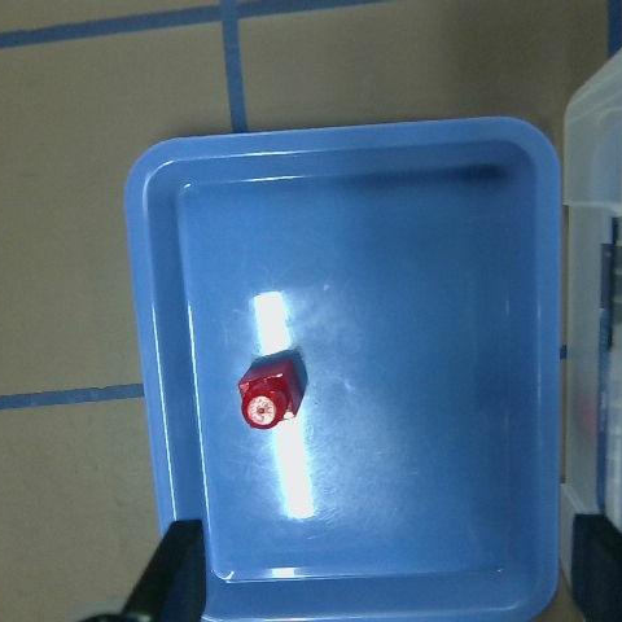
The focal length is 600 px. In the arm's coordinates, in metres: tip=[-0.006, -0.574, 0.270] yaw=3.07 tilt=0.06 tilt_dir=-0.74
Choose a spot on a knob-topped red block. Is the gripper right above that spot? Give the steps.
Knob-topped red block: at (270, 385)
Going straight down, the gripper lands at: (374, 364)
Offset right in the image ≈ -0.063 m
Offset up in the image ≈ -0.001 m
Image right, in the arm's axes = (cos(yaw), sin(yaw)) = (cos(3.07), sin(3.07)) = (-0.997, 0.072)
Image up, in the arm's axes = (-sin(yaw), cos(yaw)) = (-0.072, -0.997)
Move = offset right · image right + offset up · image up = -0.063 · (-0.997, 0.072) + (-0.001) · (-0.072, -0.997) = (0.063, -0.004) m
New position = tip + move = (-0.006, -0.574) + (0.063, -0.004) = (0.057, -0.578) m
Distance to move = √(0.063² + (-0.004)²) = 0.063 m
Lined up (within 0.02 m)? 0.063 ≥ 0.02, so no
